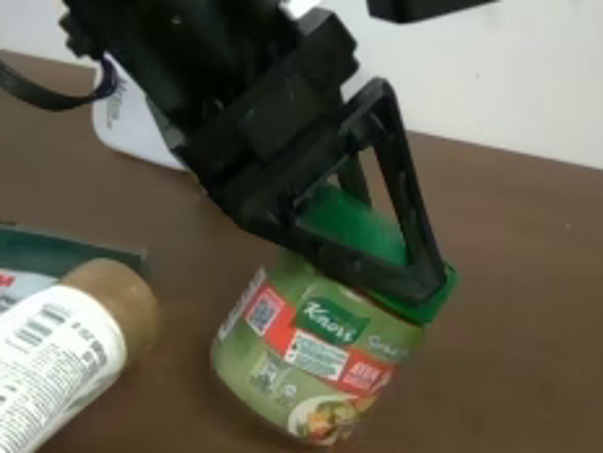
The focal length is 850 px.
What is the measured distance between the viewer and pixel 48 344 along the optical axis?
0.333m

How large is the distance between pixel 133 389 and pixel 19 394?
70mm

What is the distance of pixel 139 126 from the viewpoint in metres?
0.559

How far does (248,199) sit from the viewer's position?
0.880 feet

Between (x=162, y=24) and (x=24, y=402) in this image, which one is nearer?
(x=162, y=24)

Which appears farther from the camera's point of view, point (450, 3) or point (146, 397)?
point (146, 397)

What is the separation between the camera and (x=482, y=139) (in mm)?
630

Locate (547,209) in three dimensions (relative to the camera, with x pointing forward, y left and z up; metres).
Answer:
(0.547, -0.163, 0.011)

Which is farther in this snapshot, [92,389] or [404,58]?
[404,58]

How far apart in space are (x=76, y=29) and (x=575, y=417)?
0.868ft

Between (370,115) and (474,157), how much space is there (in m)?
0.352

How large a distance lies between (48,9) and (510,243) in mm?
428

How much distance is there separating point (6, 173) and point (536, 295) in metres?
0.332

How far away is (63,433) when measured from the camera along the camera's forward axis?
13.82 inches

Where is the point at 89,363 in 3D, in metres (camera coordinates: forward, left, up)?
(0.342, 0.082, -0.054)

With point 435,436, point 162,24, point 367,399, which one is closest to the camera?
point 162,24

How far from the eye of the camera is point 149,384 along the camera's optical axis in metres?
0.380

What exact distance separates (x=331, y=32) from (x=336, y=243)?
0.072 m

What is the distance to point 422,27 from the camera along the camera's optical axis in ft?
1.992

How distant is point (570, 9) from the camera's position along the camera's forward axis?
0.568 meters

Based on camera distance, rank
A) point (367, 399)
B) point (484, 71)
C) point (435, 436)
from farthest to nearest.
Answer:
point (484, 71) → point (435, 436) → point (367, 399)

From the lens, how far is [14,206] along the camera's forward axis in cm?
50.7

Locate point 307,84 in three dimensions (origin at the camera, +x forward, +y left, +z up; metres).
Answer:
(0.270, -0.003, 0.045)
